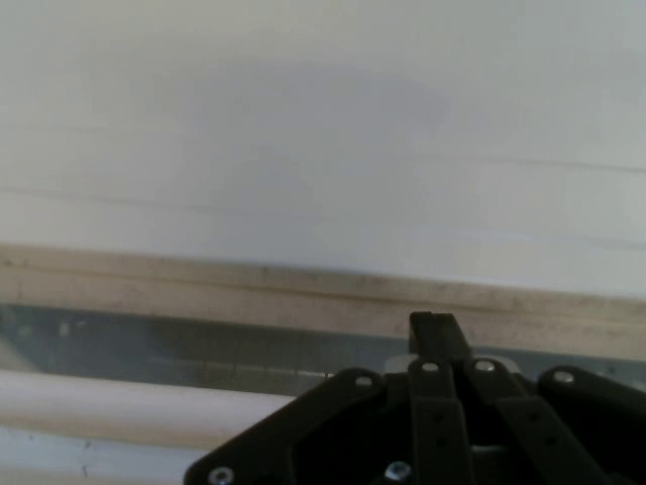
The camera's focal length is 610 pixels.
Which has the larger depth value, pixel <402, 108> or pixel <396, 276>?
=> Pixel <402, 108>, it's more distant.
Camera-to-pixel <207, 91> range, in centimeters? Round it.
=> It's about 26 centimetres away.
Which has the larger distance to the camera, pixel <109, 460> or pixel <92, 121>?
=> Pixel <109, 460>, by depth.
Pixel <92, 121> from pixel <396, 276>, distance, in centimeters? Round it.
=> I get 14 centimetres.
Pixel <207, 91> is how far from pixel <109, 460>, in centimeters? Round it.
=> I get 34 centimetres.
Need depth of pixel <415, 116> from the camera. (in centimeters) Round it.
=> It's about 26 centimetres away.
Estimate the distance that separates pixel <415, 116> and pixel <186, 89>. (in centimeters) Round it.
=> It comes to 10 centimetres.
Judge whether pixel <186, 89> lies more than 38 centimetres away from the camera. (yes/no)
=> No.
